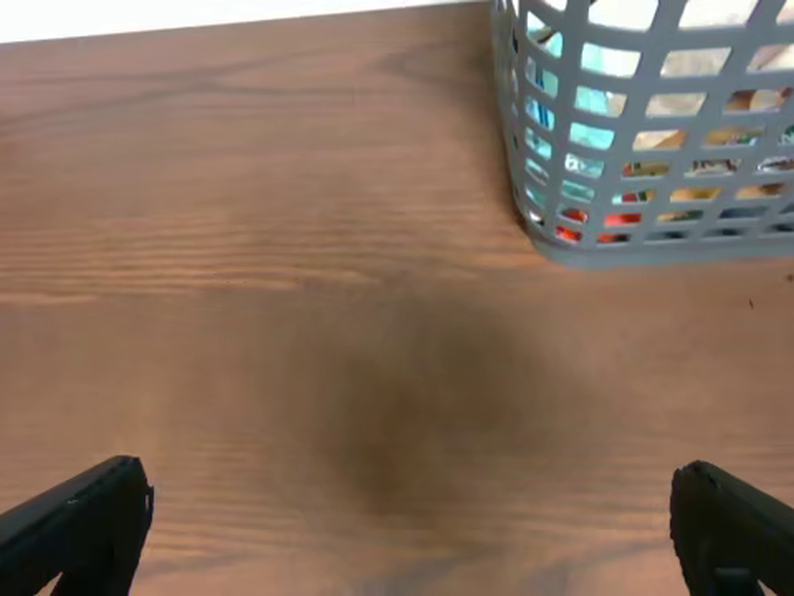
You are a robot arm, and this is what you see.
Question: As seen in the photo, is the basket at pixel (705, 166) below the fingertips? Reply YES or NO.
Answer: NO

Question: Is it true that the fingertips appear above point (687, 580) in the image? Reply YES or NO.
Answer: YES

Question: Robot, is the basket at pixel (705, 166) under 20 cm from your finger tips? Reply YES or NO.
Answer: NO

